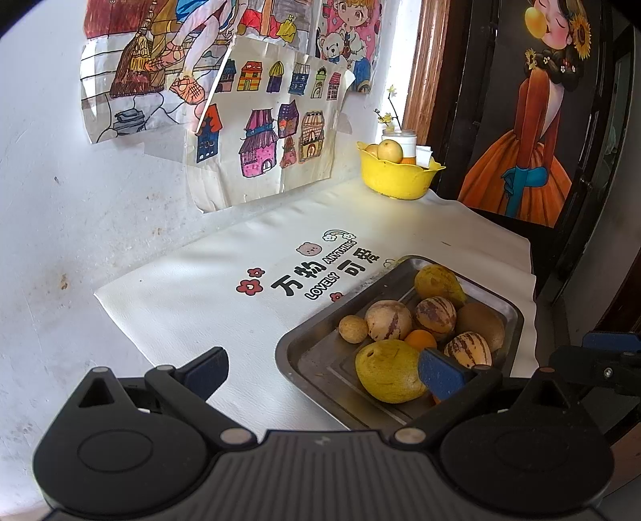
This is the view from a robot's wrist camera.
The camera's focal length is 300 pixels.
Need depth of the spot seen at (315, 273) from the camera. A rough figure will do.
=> 40 cm
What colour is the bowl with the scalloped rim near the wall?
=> The bowl is yellow.
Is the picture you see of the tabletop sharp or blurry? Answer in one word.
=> Sharp
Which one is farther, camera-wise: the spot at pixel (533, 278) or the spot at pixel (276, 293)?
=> The spot at pixel (533, 278)
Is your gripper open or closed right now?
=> It is open.
